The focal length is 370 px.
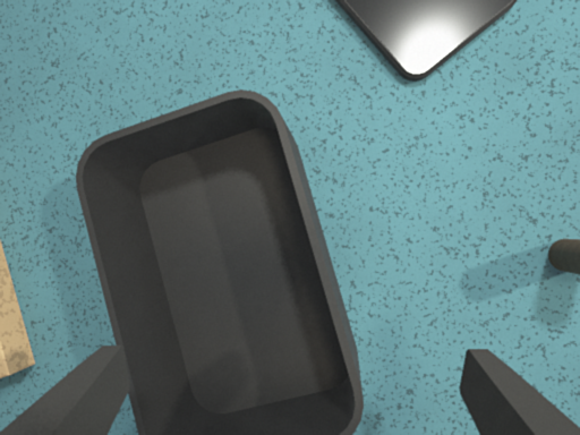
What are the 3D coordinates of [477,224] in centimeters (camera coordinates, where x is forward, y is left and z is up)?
(21.0, -10.5, -0.4)

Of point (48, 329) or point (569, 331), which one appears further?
point (48, 329)

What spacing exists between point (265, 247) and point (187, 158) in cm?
7.4

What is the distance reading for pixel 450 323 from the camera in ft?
0.69

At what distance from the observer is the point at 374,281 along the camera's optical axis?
21.7cm

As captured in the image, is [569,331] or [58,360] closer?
[569,331]

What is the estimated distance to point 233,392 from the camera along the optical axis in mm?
224

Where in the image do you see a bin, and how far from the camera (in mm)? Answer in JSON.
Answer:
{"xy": [220, 274], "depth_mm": 227}

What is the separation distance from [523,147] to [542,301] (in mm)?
85

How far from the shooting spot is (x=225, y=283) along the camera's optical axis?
226mm

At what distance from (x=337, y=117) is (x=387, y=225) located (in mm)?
71

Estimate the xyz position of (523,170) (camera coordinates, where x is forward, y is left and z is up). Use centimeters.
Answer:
(20.7, -12.9, 2.6)

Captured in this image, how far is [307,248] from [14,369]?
0.20 meters

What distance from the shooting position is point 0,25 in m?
0.26

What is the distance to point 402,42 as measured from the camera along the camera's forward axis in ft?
0.69

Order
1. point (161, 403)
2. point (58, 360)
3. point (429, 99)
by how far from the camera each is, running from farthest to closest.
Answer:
point (58, 360) > point (429, 99) > point (161, 403)

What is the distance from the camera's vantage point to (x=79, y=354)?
242mm

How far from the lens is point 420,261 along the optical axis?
0.21 meters
